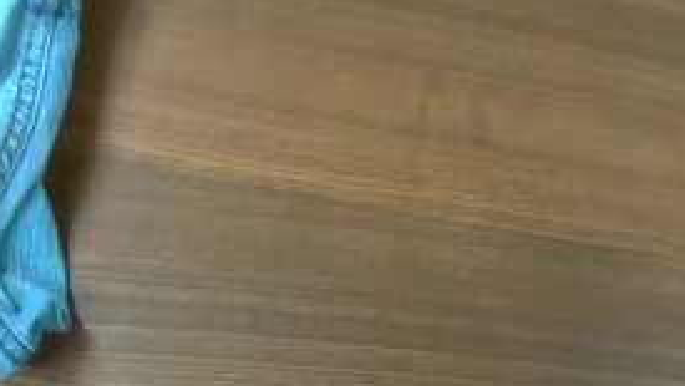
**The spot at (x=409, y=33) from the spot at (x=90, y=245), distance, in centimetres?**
roughly 22.9 centimetres

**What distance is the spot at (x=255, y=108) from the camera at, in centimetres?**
Close to 46.2 centimetres.

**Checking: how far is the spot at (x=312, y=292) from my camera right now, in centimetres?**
Around 40.9 centimetres.

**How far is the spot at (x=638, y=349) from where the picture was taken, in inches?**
Approximately 16.5 inches.

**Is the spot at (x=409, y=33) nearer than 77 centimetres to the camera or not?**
Yes.

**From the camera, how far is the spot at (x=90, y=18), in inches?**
It's 18.7 inches away.

